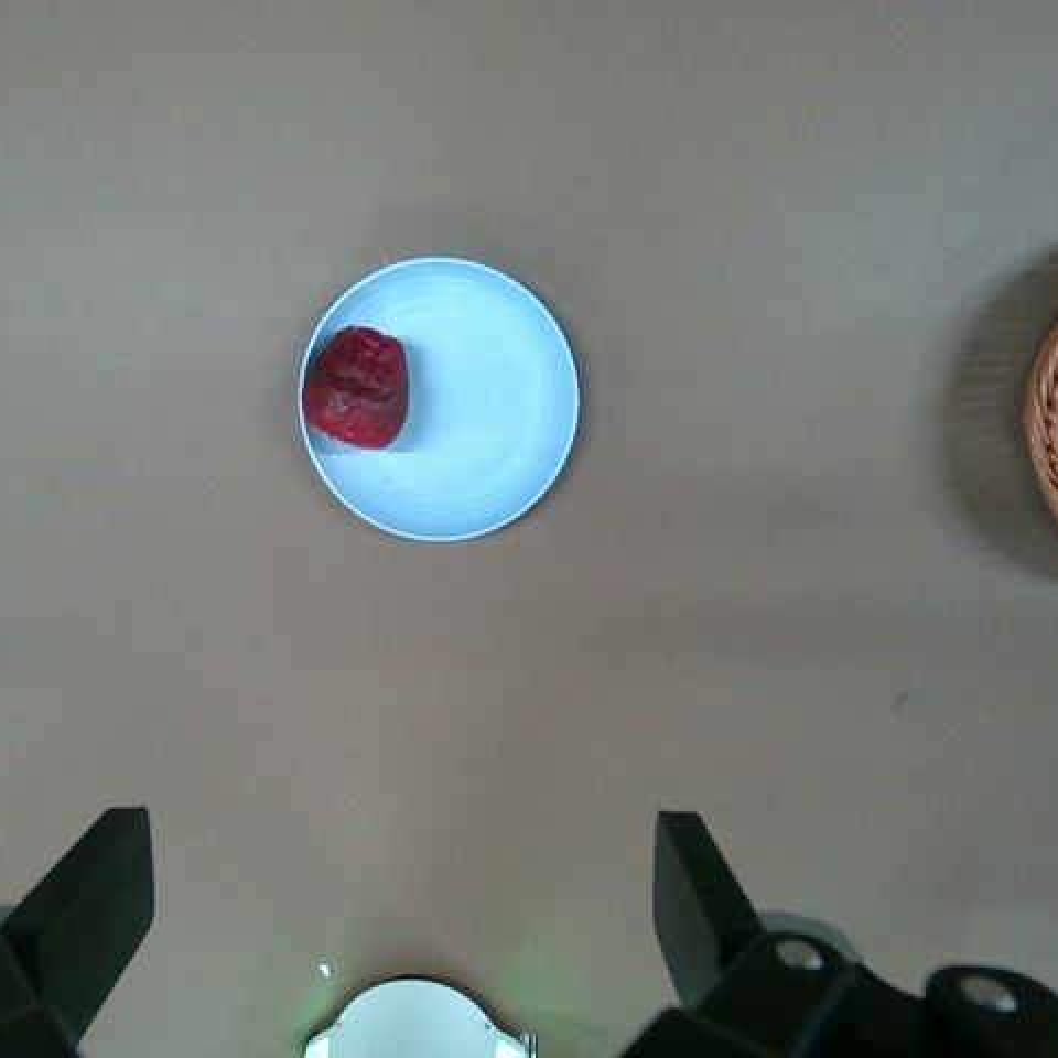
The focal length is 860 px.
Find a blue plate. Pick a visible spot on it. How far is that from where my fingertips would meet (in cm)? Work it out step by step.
Where the fingertips would meet: pixel (402, 861), depth ≈ 16.4 cm
Blue plate: pixel (481, 450), depth ≈ 63.0 cm
Forward = object depth - fingertip depth = 63.0 - 16.4 = 46.6 cm
Right of the fingertips ≈ 2.9 cm
Down from the fingertips ≈ -12.7 cm
Straight-line distance = sqrt(forward^2 + right^2 + down^2) = sqrt(46.6^2 + 2.9^2 + (-12.7)^2) = 48.4 cm
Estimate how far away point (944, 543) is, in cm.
63.5
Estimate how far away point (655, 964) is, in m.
0.705
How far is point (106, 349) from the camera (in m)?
0.630
